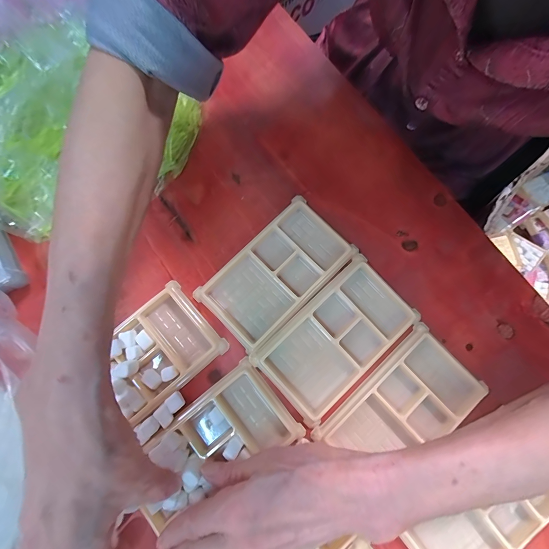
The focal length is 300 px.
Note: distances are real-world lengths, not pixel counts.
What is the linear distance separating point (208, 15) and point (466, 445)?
30.2 centimetres

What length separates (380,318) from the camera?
27.4 cm

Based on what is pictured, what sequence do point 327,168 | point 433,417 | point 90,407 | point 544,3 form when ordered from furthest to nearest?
point 327,168 > point 433,417 > point 544,3 > point 90,407

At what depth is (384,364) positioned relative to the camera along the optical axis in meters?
0.265

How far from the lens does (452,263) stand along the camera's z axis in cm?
28.6

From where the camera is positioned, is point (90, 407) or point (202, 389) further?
point (202, 389)

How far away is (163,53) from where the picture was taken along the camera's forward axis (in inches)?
7.10

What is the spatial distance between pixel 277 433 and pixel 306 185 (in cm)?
22.8

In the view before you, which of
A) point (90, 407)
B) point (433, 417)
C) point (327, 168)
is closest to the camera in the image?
point (90, 407)

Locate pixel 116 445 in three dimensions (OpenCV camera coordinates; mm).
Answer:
(-79, 85, 152)

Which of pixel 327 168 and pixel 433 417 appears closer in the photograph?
pixel 433 417

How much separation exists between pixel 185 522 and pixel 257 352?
0.124 meters

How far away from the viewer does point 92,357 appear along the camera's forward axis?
0.492 feet

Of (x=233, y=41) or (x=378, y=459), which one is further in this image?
(x=233, y=41)

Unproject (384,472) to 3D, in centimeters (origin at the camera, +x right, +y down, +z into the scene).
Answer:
(6.7, 12.1, 18.6)

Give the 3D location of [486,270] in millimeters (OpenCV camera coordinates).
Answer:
(199, -4, 286)

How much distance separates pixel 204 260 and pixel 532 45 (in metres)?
0.268

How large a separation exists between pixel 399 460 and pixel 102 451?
0.168m

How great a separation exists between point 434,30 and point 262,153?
6.66 inches

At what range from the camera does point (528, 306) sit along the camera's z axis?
281mm

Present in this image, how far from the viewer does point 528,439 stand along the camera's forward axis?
0.179 m

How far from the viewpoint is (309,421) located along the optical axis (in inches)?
10.09

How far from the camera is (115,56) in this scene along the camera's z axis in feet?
0.571
